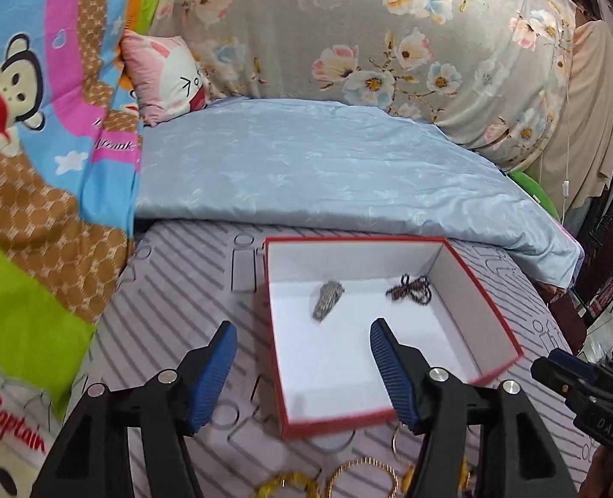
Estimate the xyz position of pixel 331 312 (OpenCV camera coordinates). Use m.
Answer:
(0.028, 0.069, 0.279)

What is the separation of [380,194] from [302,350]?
0.308 meters

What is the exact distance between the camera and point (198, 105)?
31.98 inches

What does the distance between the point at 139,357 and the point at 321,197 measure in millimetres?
329

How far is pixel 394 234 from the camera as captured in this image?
410 millimetres

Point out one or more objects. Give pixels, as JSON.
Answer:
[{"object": "dark beaded string", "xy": [410, 291]}, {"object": "red box", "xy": [491, 295]}]

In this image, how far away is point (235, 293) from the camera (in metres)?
0.283

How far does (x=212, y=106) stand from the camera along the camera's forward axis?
861 millimetres

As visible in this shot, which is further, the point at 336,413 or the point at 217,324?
the point at 217,324

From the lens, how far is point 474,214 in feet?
1.540

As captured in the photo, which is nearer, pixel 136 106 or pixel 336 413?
pixel 336 413

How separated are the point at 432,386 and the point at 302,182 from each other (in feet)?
1.314

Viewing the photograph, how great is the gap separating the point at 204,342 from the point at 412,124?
1.126 m

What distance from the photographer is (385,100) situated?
0.988 metres

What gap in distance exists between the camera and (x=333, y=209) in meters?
0.383

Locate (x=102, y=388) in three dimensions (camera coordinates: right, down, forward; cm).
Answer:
(-6.6, 4.5, 5.7)

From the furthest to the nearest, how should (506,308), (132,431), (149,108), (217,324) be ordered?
(149,108)
(506,308)
(217,324)
(132,431)

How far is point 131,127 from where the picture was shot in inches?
17.61
